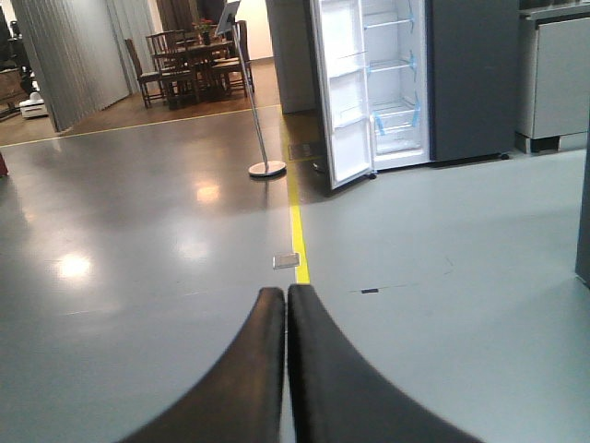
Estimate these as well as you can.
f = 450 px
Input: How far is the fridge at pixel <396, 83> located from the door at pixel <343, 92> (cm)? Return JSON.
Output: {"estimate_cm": 78.4}
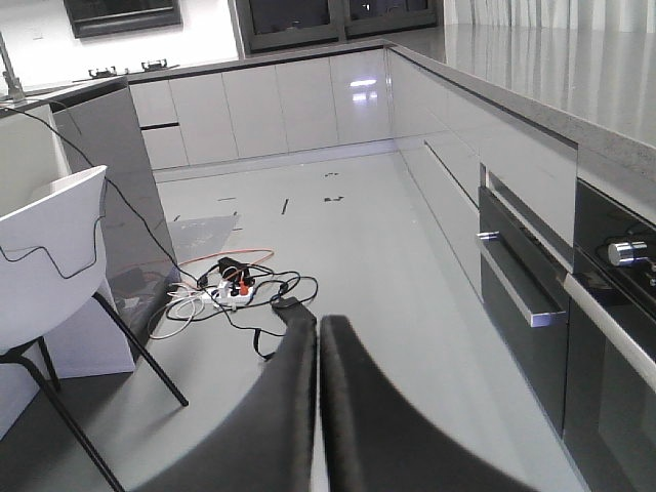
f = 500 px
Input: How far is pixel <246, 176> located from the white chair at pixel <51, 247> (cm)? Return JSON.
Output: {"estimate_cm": 282.4}
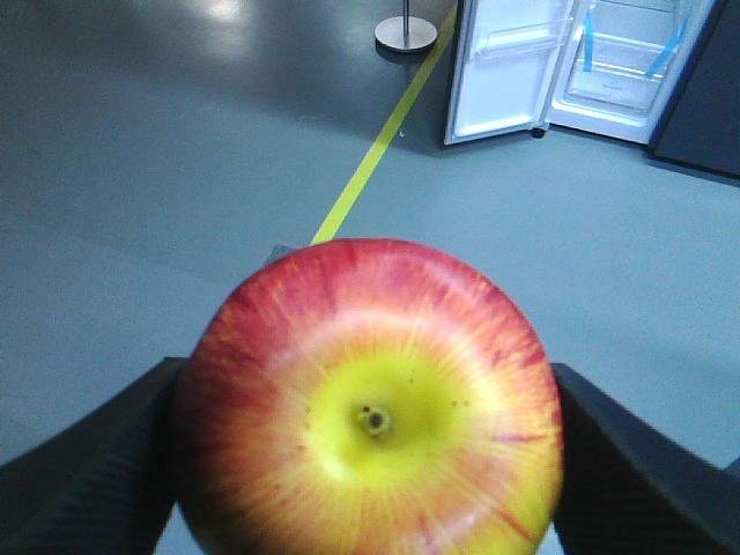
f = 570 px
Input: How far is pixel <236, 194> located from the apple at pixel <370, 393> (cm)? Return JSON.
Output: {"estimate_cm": 184.6}
